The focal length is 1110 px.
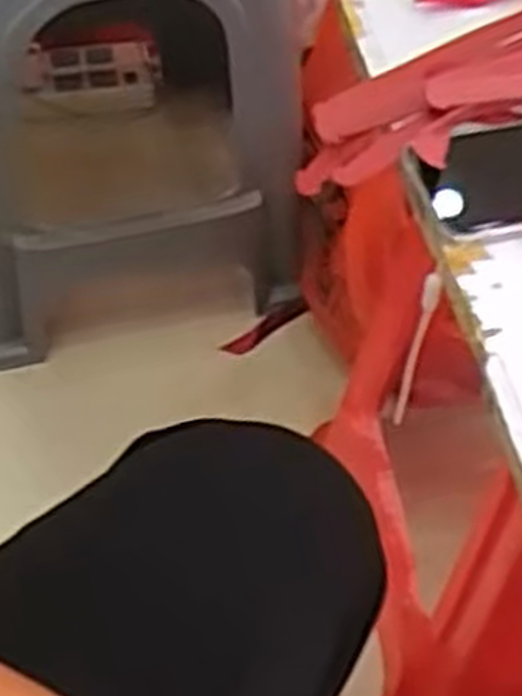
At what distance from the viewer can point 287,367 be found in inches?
45.20

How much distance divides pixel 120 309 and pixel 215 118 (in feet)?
0.923

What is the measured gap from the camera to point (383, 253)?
0.891m

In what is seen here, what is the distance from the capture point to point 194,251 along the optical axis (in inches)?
42.23

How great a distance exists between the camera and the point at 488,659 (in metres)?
0.725

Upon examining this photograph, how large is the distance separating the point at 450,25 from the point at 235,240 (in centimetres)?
40.7

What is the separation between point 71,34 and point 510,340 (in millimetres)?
940

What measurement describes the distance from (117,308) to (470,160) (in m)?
0.592

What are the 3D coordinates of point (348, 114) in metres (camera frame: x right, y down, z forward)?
(0.051, -0.137, 0.659)

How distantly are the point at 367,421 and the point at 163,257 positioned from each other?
28.8cm

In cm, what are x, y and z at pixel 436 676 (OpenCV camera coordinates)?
(11.7, 21.9, 74.2)

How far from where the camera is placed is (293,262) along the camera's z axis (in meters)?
1.146

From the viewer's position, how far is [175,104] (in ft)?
4.397

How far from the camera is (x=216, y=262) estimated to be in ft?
3.566

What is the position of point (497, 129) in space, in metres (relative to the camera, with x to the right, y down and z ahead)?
(0.135, -0.125, 0.643)

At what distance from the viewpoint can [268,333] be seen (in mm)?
1157

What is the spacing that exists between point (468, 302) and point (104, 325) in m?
0.650

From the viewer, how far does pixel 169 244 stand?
1063mm
